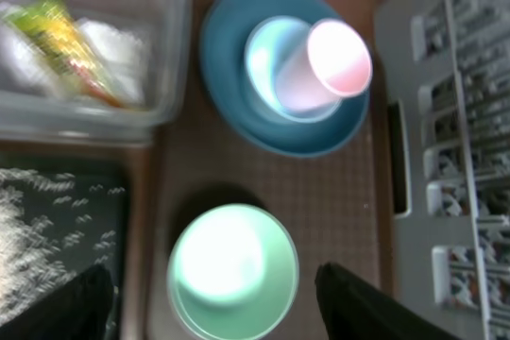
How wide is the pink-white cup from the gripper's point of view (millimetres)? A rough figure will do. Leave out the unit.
93
